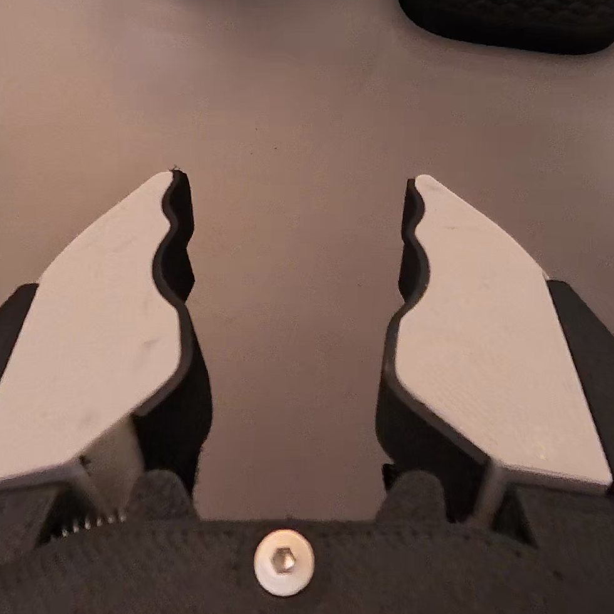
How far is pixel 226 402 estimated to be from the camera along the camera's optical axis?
1.013 ft

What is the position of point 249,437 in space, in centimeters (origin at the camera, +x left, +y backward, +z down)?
(3.3, -30.6, 7.0)

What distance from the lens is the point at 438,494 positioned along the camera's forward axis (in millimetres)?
64

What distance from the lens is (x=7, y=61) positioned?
0.338 m

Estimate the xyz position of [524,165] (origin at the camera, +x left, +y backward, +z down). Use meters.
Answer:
(-0.156, -0.353, -0.104)

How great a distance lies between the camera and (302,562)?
0.057 meters

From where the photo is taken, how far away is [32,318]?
0.084 m

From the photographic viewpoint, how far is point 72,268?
0.306 ft

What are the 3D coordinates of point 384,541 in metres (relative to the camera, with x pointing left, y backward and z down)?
(-0.008, -0.057, 0.023)

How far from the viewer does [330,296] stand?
32.5 centimetres

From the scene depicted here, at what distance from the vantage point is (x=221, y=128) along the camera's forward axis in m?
0.341

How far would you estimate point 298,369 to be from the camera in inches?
12.42
